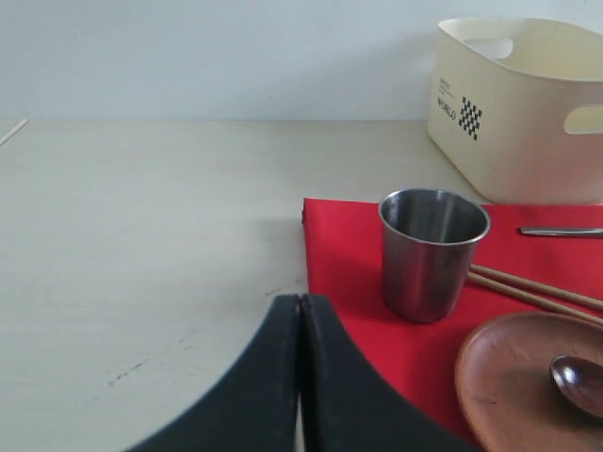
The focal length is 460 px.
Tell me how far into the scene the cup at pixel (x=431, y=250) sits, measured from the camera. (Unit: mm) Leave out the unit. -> 301
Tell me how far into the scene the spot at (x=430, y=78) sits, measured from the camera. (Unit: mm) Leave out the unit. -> 641
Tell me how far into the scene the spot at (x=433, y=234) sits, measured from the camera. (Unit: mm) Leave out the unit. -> 358
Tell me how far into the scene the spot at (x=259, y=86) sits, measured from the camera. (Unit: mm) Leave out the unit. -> 638
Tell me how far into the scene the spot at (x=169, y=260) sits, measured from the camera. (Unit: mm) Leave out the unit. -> 408
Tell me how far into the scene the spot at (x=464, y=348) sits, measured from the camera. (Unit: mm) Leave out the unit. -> 300
